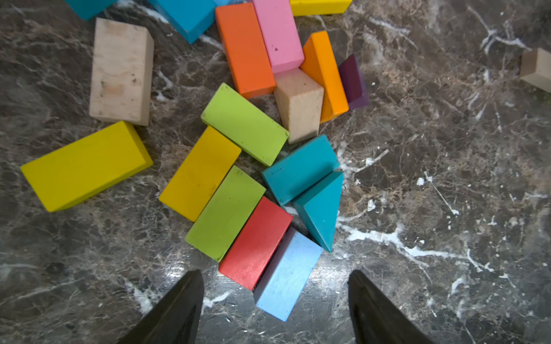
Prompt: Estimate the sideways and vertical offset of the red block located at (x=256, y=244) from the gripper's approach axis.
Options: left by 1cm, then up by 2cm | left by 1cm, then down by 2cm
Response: left by 1cm, then down by 2cm

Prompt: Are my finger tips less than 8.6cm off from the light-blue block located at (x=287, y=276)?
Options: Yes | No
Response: Yes

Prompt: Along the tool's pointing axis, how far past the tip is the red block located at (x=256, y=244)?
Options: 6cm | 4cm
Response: 4cm

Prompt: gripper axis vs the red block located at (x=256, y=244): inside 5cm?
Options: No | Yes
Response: Yes

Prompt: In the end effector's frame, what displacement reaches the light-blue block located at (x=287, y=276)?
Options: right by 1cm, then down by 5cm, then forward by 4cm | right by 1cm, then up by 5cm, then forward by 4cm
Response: right by 1cm, then down by 5cm, then forward by 4cm

